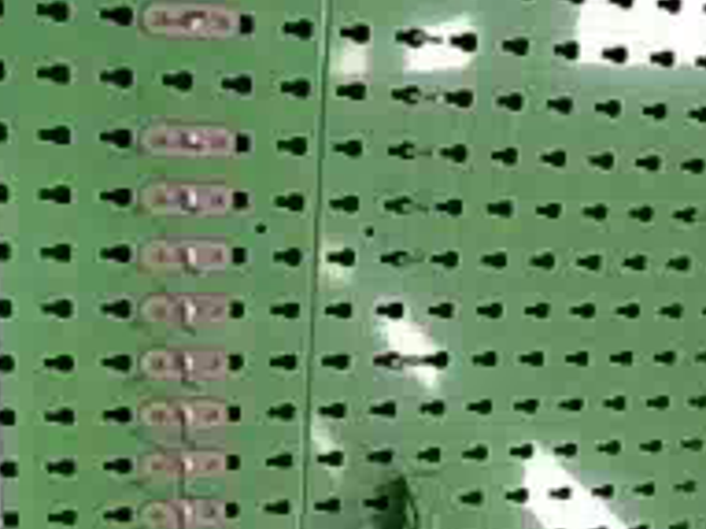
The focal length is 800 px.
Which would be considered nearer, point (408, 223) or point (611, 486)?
point (408, 223)

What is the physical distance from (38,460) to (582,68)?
613 millimetres

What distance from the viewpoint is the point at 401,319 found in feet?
2.486

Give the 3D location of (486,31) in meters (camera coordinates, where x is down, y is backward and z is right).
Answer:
(-0.209, -0.714, 0.119)

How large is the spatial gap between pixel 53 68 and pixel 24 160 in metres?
0.083

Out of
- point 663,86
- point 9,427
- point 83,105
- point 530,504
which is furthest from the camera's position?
point 530,504

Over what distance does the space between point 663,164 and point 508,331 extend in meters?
0.223

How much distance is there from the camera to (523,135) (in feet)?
2.438

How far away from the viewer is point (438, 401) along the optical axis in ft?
2.631

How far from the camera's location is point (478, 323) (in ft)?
2.542

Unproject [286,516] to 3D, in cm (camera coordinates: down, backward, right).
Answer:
(24.5, -77.7, -6.5)

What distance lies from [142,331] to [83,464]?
136 millimetres

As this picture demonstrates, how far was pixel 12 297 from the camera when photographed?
0.682 metres

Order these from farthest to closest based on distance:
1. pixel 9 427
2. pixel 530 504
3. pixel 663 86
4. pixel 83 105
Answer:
pixel 530 504, pixel 663 86, pixel 9 427, pixel 83 105

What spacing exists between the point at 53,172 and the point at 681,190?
23.21 inches

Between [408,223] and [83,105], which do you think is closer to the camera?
[83,105]

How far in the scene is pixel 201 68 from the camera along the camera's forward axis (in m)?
0.674

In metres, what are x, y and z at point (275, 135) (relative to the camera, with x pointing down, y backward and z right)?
(-0.113, -0.698, -0.068)

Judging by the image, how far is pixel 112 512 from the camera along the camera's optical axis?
0.755 meters

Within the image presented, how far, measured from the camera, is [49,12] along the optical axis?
666mm

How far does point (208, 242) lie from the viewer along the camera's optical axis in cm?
70.6

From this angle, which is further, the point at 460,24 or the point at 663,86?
the point at 663,86

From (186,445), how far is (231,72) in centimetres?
34.2
